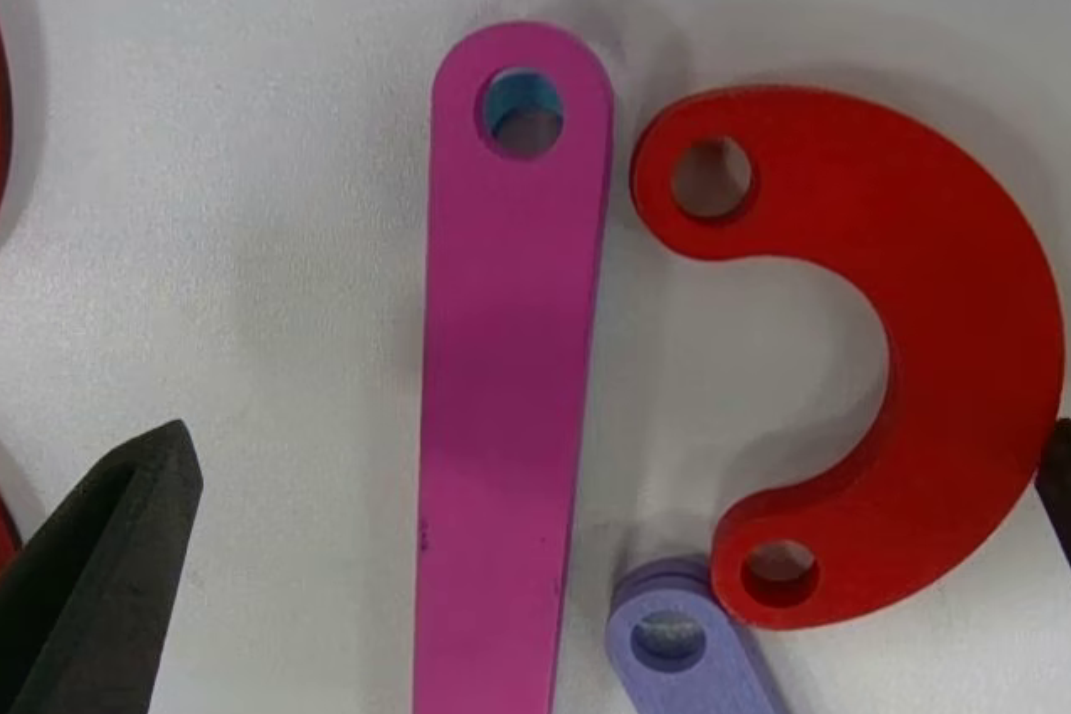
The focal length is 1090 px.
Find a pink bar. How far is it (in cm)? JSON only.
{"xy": [515, 205], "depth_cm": 12.2}
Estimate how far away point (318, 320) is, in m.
0.144
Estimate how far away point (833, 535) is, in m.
0.138
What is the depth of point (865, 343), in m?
0.133
